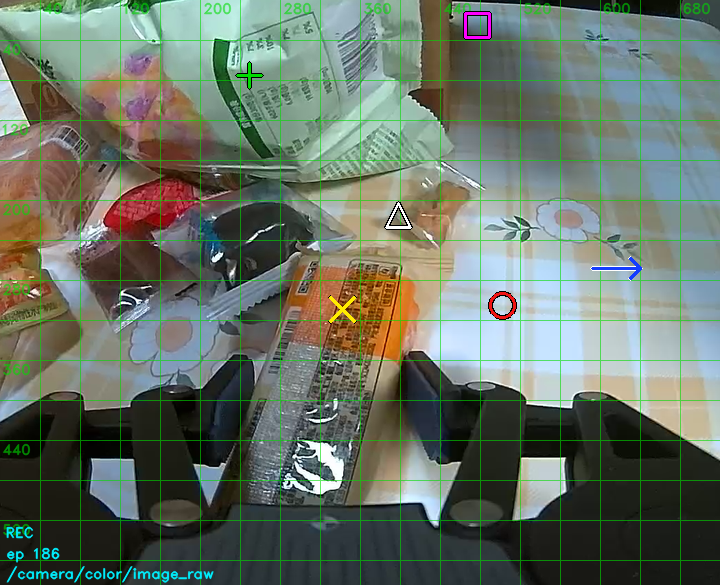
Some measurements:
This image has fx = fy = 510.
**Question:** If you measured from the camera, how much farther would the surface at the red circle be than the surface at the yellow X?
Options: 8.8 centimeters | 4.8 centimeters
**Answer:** 4.8 centimeters

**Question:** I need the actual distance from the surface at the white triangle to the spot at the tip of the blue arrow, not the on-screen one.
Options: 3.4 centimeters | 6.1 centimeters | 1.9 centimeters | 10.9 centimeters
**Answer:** 10.9 centimeters

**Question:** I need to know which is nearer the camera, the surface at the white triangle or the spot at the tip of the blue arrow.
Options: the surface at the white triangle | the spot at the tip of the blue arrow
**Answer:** the spot at the tip of the blue arrow

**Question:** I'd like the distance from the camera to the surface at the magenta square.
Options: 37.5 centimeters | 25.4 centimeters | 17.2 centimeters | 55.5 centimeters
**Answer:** 37.5 centimeters

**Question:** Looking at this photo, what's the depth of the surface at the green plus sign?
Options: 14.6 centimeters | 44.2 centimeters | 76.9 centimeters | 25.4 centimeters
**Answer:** 14.6 centimeters

